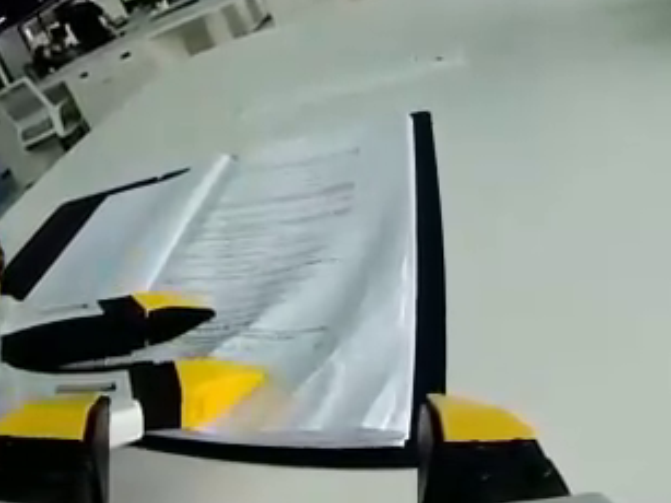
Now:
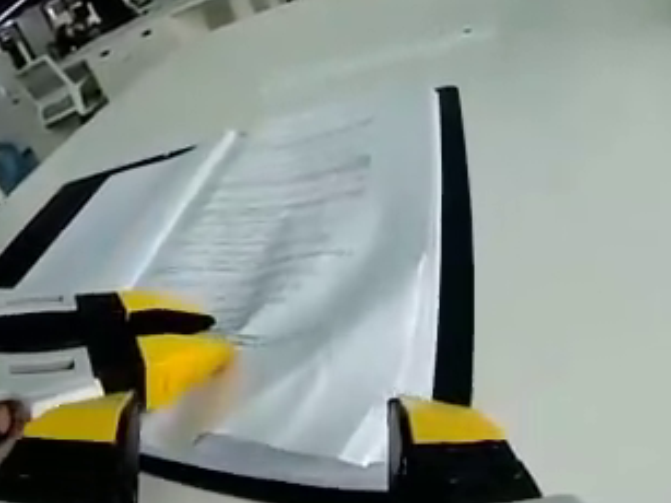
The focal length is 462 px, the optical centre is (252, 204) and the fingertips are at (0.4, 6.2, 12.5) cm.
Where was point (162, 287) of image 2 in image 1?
[175, 292]
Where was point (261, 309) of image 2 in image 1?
[268, 308]
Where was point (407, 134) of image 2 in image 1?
[387, 156]
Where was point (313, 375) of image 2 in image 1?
[332, 370]
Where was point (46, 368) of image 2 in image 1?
[90, 388]
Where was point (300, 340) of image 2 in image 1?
[308, 334]
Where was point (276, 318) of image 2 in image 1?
[283, 315]
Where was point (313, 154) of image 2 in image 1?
[303, 175]
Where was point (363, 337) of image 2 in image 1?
[365, 335]
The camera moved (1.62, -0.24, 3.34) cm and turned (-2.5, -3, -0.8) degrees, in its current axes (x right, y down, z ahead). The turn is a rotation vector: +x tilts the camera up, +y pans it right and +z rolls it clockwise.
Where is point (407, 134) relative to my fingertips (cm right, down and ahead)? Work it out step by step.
Same point in image 1: (387, 156)
Lens distortion: small
Without the rotation = (387, 156) rotated by (2.5, 3, 0.8) degrees = (415, 137)
Parallax in x = 415 - 407 = 8 px, too small to triangulate
Estimated depth ~ 30.6 cm
Right of the camera ~ 10.8 cm
Down from the camera ~ -4.9 cm
From the fingertips = (right, down, depth) - fingertips = (10.8, -4.9, 30.6) - (0.4, 6.2, 12.5) = (10.4, -11.1, 18.1) cm
Is that point where the fingertips would close? no
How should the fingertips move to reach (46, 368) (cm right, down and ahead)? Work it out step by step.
Same point in image 1: (90, 388)
Lens distortion: too large to triangulate
Estimated depth ~ 16.2 cm
Right of the camera ~ -8.1 cm
Down from the camera ~ 6.5 cm
From the fingertips = (right, down, depth) - fingertips = (-8.1, 6.5, 16.2) - (0.4, 6.2, 12.5) = (-8.5, 0.3, 3.7) cm
Is that point where the fingertips would close? no
